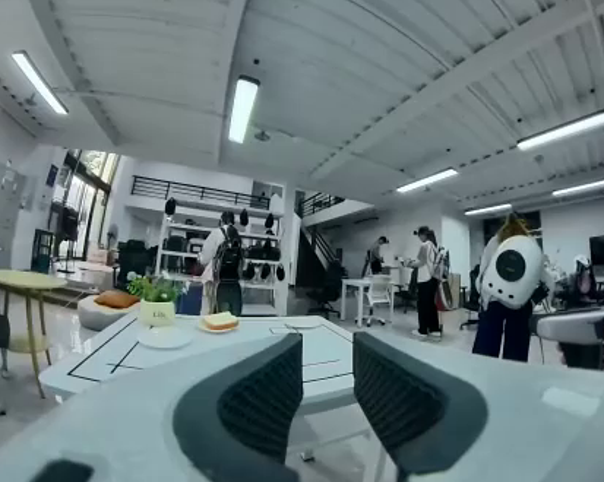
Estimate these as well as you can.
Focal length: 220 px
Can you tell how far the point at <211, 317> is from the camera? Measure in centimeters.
76.1

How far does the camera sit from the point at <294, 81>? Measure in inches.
80.8

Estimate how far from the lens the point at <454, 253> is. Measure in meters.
5.077

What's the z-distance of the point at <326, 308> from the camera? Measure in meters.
4.318

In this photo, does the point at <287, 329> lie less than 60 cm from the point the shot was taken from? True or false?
false

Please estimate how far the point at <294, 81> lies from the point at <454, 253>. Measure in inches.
218.4

